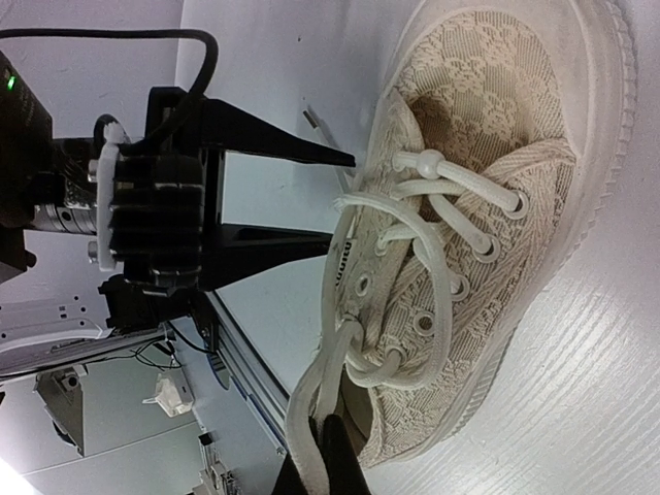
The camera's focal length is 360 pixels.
1. How far back from the lens is point 392,32? Reply in plain English.
Point 392,32 lies at roughly 17cm from the camera.
2. At what distance from the camera does point 61,319 appear? Reply in plain English.
Point 61,319 has a depth from the camera of 37cm.
3. Which one is more in the foreground, point 246,371 or point 440,70? Reply in plain English.
Depth-wise, of point 246,371 and point 440,70, the nearer is point 440,70.
4. What depth would a depth sensor at the camera report for point 509,229? Reply in plain English.
Along the camera's viewing axis, point 509,229 is 9cm out.
5. Guess how far point 343,205 is from the lens. Reply in plain English.
The estimated depth of point 343,205 from the camera is 14cm.
6. Please report the distance between the lens and point 231,281. Reply in plain English.
In this image, the depth of point 231,281 is roughly 17cm.
7. Measure how far point 343,205 and point 509,229 are from each other. Reply in plain English.
The distance from point 343,205 to point 509,229 is 7cm.
